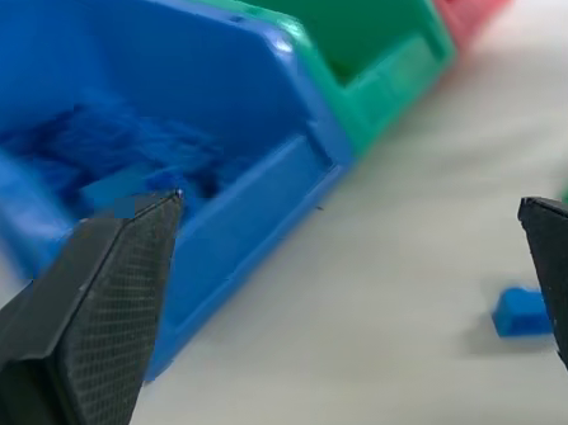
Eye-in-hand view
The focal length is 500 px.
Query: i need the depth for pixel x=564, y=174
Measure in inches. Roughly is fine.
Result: 10 inches
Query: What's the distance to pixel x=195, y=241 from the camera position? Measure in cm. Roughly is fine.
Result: 16 centimetres
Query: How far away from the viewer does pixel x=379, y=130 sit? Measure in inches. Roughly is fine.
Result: 9 inches
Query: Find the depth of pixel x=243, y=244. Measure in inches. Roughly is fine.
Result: 7 inches
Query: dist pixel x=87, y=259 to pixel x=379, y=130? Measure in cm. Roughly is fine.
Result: 18 centimetres
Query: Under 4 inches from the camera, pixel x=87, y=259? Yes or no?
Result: yes
